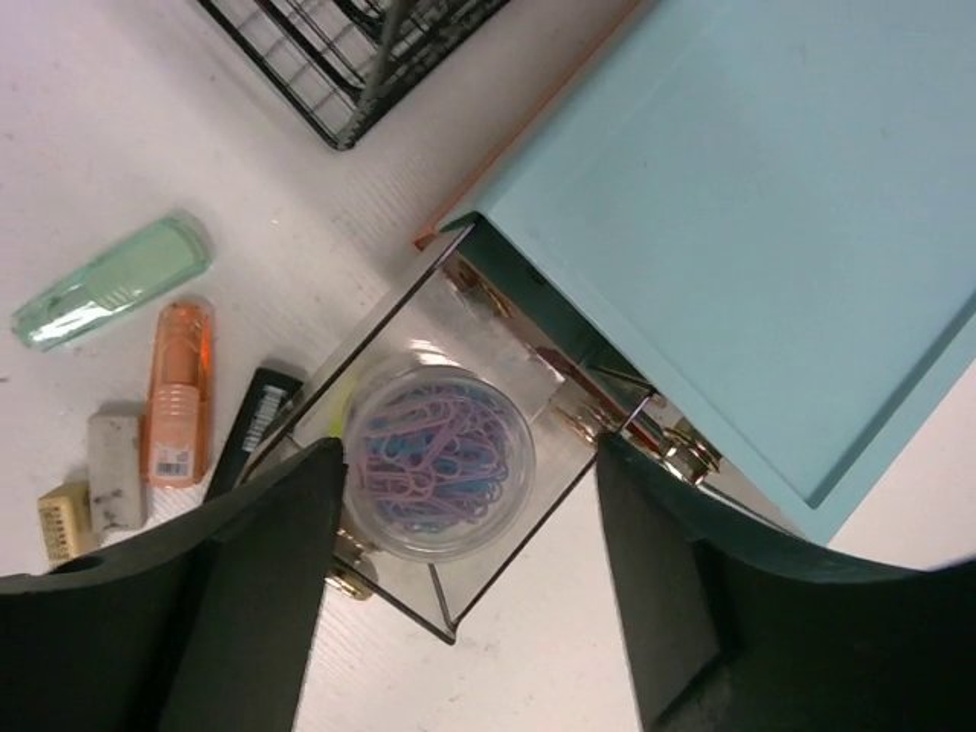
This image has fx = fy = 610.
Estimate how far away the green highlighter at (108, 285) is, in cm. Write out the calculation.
Real span ≈ 8.7 cm
Edge pixels: (18, 336), (199, 236)
Span in pixels = √((199 - 18)² + (336 - 236)²) = 207 px
Distance = focal length · real span / span in pixels = 610 · 8.7 / 207 = 25.6 cm
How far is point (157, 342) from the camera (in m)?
0.27
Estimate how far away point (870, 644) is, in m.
0.05
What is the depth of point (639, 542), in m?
0.10
